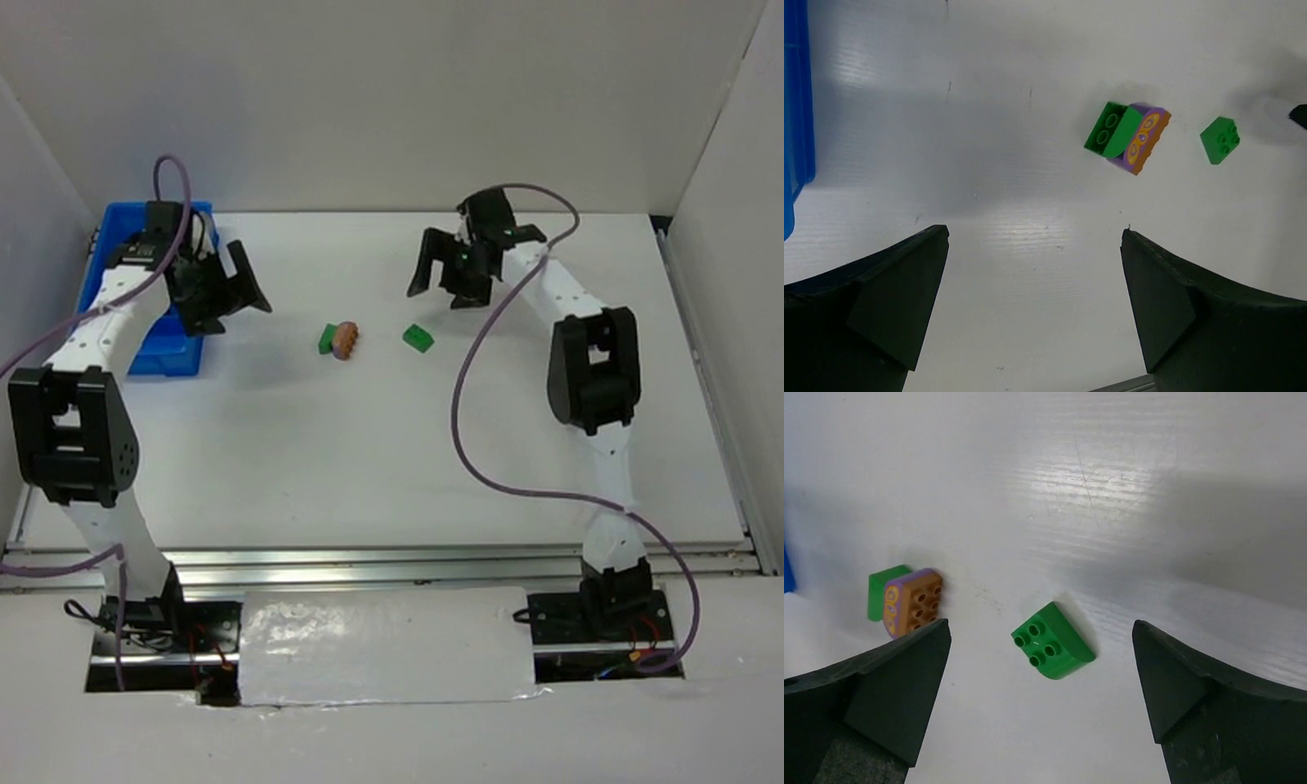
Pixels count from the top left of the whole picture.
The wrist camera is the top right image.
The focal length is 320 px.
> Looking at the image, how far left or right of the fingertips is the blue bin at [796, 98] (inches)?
Estimate: 5.4 inches to the left.
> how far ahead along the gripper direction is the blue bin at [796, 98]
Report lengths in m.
Something like 0.076 metres.
